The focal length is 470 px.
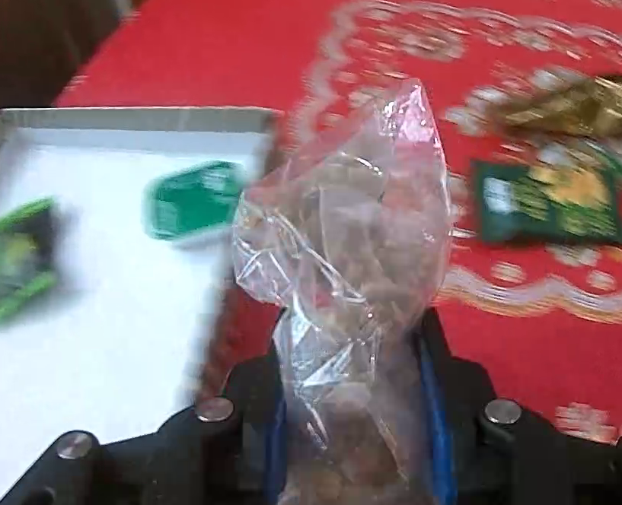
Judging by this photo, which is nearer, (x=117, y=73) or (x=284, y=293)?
(x=284, y=293)

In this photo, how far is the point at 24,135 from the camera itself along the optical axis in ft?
0.977

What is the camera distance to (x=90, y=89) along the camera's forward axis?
0.343 metres

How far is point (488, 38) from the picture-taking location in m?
0.324

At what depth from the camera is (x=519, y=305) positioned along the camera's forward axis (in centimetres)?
20.9

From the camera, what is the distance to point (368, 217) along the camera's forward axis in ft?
0.329

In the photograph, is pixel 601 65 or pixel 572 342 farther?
pixel 601 65

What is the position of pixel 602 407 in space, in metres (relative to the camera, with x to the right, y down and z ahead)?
(0.130, 0.075, 0.176)

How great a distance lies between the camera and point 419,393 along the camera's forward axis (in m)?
0.094

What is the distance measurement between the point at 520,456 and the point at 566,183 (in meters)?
0.208

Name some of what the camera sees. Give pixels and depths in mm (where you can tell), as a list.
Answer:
- white cardboard tray (57,314): 232 mm
- shiny gold foil wrapper (612,106): 238 mm
- crinkled clear plastic bag (354,229)
- red patterned tablecloth (589,10): 343 mm

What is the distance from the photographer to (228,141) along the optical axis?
264 mm

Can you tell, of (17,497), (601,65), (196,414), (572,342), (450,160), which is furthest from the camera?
(601,65)

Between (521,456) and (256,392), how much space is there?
50mm

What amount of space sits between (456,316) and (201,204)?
13.9 cm

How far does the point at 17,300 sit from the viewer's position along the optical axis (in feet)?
0.735

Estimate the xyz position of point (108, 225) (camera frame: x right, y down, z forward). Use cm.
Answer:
(-12.1, -1.4, 26.0)

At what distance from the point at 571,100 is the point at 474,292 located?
0.135m
